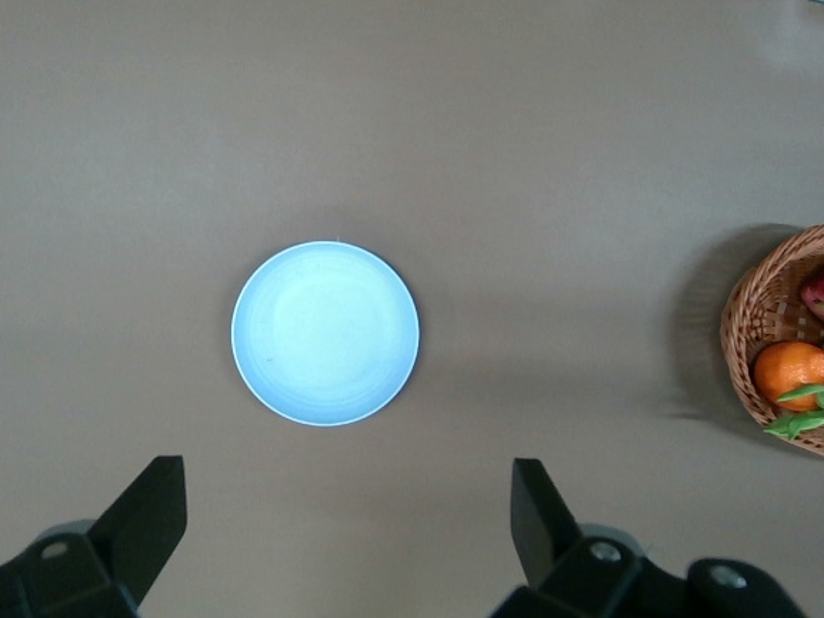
How wide is the blue plate from the gripper's point of view?
A: 863 mm B: 416 mm C: 1789 mm D: 201 mm
Answer:
D
From this vantage point, how far off is the wicker basket?
A: 611 mm B: 1189 mm C: 161 mm D: 314 mm
Answer:
A
